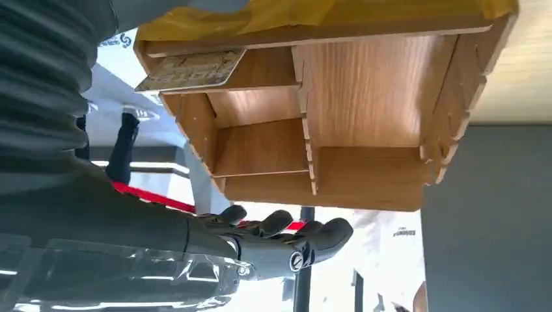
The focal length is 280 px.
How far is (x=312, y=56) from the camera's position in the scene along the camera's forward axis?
20.1 centimetres

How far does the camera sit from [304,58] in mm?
174

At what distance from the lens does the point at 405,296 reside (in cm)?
80.3

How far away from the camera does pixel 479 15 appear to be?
0.129m

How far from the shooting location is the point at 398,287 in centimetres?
80.9

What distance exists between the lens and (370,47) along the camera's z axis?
0.188 m

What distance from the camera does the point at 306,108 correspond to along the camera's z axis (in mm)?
186

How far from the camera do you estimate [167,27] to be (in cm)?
16.6

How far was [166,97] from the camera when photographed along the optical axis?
0.640ft
